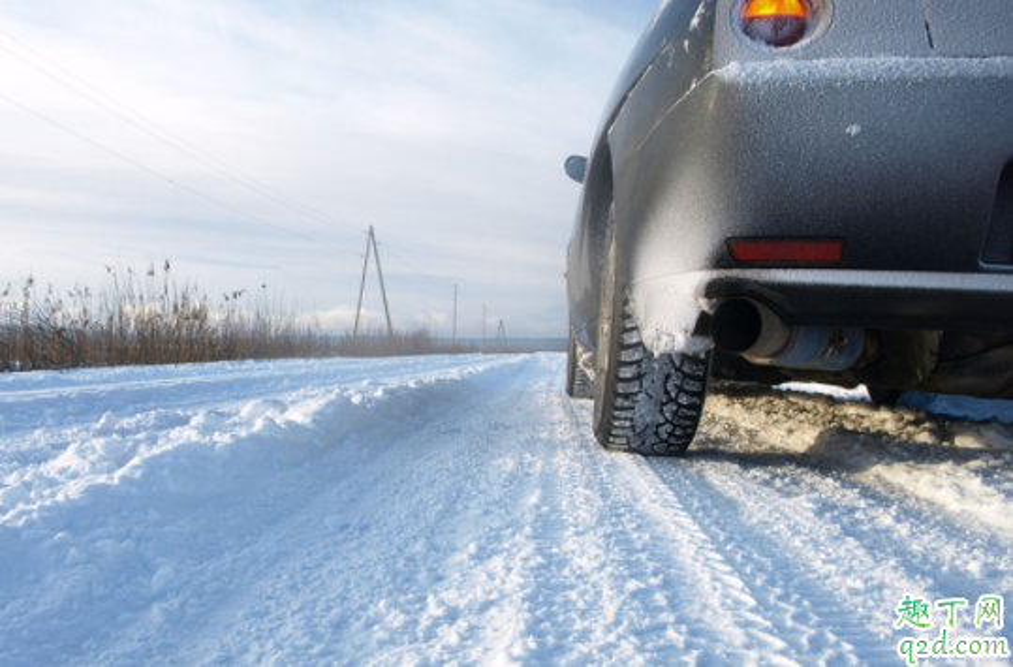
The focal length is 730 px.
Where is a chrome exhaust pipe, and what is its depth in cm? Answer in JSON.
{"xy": [782, 339], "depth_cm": 110.0}
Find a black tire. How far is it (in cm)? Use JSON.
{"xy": [641, 382], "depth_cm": 122.6}
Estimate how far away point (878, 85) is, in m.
0.837
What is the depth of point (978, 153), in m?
0.823
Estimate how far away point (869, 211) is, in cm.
85.6
